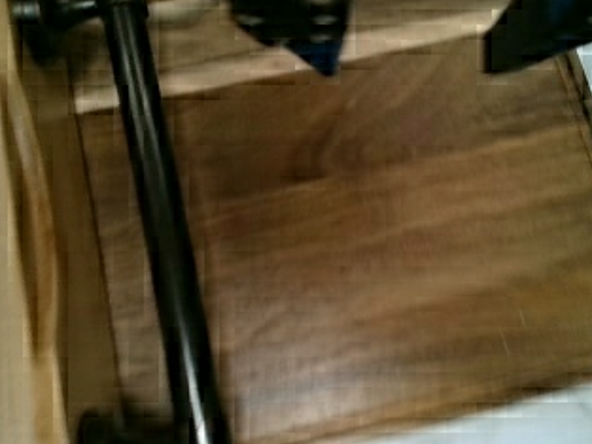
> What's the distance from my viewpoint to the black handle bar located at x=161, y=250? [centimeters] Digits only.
27.6
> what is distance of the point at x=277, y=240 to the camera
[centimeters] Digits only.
35.1
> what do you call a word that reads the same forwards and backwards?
It's called a palindrome.
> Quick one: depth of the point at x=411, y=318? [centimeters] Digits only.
34.3
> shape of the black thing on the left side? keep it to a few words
long, straight, rounded bar
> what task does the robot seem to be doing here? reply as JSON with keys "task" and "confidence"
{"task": "reaching toward a handle, likely to open or close a drawer or door", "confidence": "low"}
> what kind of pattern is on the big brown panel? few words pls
streaky wood grain
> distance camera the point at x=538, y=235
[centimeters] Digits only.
35.6
